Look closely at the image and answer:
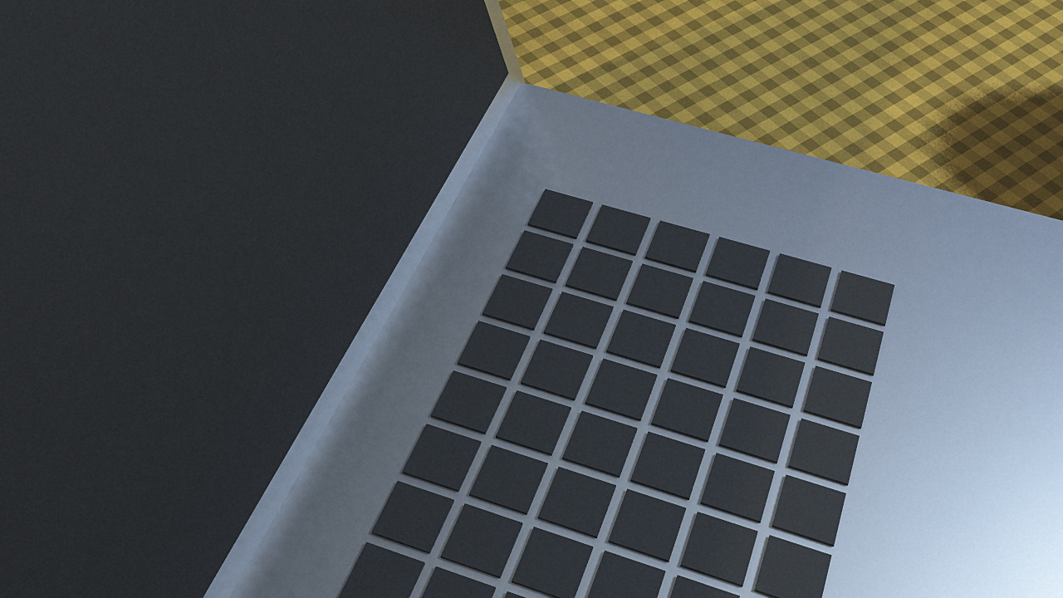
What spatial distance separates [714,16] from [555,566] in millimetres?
246

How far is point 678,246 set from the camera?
37.1 cm

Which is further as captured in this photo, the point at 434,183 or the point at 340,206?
the point at 434,183

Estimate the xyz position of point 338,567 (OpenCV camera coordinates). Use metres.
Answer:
(-0.048, 0.067, 0.302)

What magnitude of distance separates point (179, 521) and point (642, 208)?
0.17m

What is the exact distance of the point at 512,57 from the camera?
1.350 feet

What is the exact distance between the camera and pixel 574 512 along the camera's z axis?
31.2 centimetres

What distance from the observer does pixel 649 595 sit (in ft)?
0.98

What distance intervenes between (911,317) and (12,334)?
0.802 feet

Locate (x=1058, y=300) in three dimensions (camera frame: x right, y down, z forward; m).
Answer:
(0.157, 0.000, 0.361)

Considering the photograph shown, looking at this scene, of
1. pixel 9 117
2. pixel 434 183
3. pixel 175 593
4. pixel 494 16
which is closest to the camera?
pixel 9 117

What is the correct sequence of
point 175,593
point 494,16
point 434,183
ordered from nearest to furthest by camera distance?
point 175,593 → point 434,183 → point 494,16

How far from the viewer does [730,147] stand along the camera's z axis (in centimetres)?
40.0

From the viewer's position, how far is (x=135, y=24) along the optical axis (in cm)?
25.4

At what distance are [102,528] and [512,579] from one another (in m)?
0.10

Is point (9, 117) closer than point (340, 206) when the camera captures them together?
Yes

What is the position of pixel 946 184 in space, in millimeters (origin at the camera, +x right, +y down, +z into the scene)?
(139, -38, 408)

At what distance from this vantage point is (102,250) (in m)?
0.25

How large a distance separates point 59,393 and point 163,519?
45 millimetres

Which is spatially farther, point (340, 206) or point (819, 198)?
point (819, 198)

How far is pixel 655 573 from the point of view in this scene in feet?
0.99

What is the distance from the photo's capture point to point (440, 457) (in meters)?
0.32

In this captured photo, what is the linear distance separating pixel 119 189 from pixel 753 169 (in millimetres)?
213
